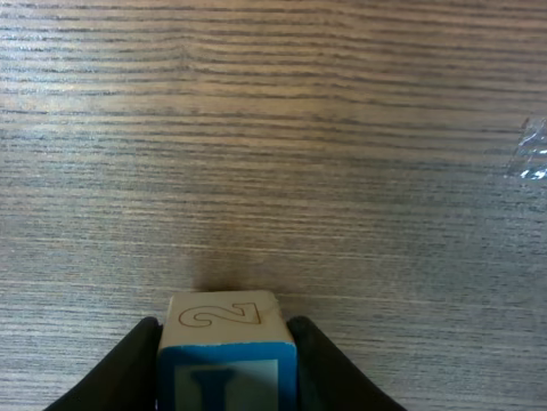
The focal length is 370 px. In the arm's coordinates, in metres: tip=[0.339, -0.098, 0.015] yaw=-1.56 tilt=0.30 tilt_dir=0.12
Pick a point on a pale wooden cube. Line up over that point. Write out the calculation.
Pale wooden cube: at (228, 354)
Going straight down, the gripper lands at: (224, 337)
Offset right in the picture ≈ 0.002 m
Offset up in the picture ≈ 0.005 m (as if seen from straight overhead; perspective puts the point's pixel below the landing spot)
Picture right, in the arm's axes = (cos(yaw), sin(yaw)) = (cos(-1.56), sin(-1.56)) = (0.011, -1.000)
Picture up, in the arm's axes = (-sin(yaw), cos(yaw)) = (1.000, 0.011)
Move = offset right × picture right + offset up × picture up = 0.002 × (0.011, -1.000) + 0.005 × (1.000, 0.011) = (0.005, -0.002) m
Goal = tip + move = (0.339, -0.098) + (0.005, -0.002) = (0.344, -0.100) m
Distance to move = √(0.005² + (-0.002)²) = 0.005 m
Lined up before the move (within 0.02 m)? 0.005 < 0.02, so yes
